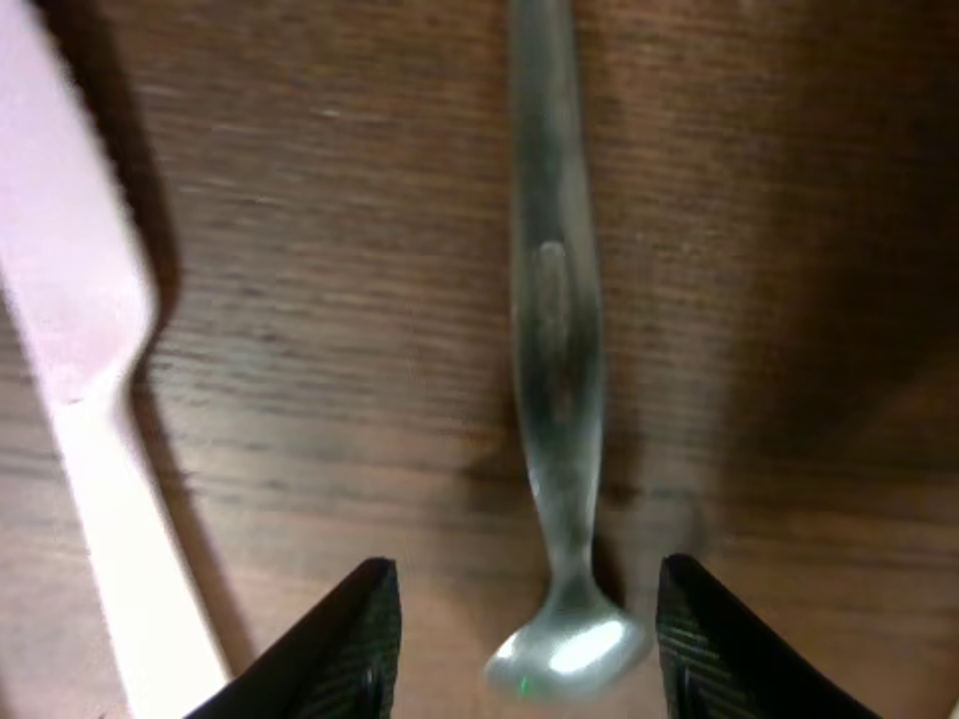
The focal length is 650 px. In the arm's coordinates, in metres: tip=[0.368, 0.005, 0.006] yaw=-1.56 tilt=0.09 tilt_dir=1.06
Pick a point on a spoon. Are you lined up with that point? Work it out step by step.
Spoon: at (582, 642)
Going straight down, the gripper lands at: (534, 533)
Offset right in the picture ≈ 0.009 m
Offset up in the picture ≈ -0.021 m
Picture right, in the arm's axes = (cos(yaw), sin(yaw)) = (cos(-1.56), sin(-1.56)) = (0.011, -1.000)
Picture up, in the arm's axes = (-sin(yaw), cos(yaw)) = (1.000, 0.011)
Move = offset right * picture right + offset up * picture up = 0.009 * (0.011, -1.000) + (-0.021) * (1.000, 0.011) = (-0.021, -0.009) m
Goal = tip + move = (0.368, 0.005) + (-0.021, -0.009) = (0.347, -0.004) m
Length of the move = sqrt((-0.021)^2 + (-0.009)^2) = 0.023 m
Lined up (within 0.02 m)? 0.023 >= 0.02, so no
